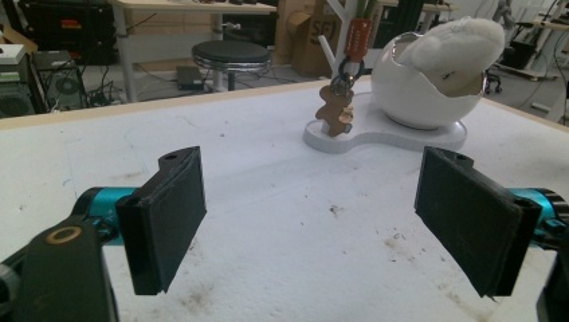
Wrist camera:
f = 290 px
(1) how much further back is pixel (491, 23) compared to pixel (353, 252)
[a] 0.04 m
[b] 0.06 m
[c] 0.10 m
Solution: [c] 0.10 m
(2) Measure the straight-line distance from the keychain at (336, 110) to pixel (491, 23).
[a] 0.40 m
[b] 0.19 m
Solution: [b] 0.19 m
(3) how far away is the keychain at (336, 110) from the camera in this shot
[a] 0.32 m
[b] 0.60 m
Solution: [a] 0.32 m
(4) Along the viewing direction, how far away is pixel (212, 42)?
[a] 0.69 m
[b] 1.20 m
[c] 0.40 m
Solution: [b] 1.20 m
